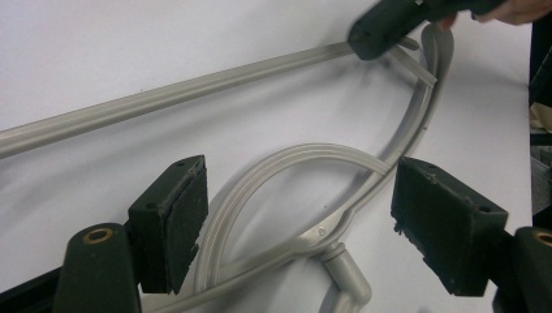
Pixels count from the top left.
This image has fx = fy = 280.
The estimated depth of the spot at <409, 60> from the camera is 23.7 cm.
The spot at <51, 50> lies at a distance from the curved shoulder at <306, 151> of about 16.4 cm.
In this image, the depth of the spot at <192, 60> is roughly 19.1 cm.
